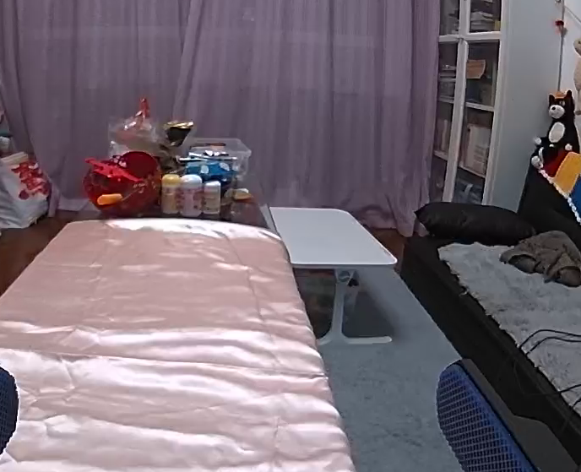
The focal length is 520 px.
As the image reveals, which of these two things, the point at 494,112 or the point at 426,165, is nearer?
the point at 494,112

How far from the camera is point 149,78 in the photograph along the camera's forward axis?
250.3cm

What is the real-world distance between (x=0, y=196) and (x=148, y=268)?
5.738 ft

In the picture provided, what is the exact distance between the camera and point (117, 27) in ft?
7.88

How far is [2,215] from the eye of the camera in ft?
7.57

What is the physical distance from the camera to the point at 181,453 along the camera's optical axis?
52.0 centimetres

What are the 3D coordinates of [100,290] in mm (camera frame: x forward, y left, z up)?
(882, 338, -100)

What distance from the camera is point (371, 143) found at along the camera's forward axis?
8.900ft

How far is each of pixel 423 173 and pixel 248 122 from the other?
38.29 inches

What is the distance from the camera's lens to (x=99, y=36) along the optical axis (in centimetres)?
240.4

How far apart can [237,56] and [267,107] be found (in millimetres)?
303

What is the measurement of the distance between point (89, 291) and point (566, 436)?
1.01 m

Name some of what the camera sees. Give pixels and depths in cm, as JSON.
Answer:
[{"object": "small white table", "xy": [329, 239], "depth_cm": 166.6}, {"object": "cloth", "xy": [155, 429], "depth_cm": 55.1}]

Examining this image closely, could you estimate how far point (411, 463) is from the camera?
1056mm

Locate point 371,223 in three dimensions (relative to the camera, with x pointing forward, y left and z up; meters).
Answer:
(2.786, -0.435, 0.067)

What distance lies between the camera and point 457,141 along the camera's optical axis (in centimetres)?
240.6

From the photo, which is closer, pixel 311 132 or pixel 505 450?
pixel 505 450

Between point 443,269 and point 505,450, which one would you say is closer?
point 505,450
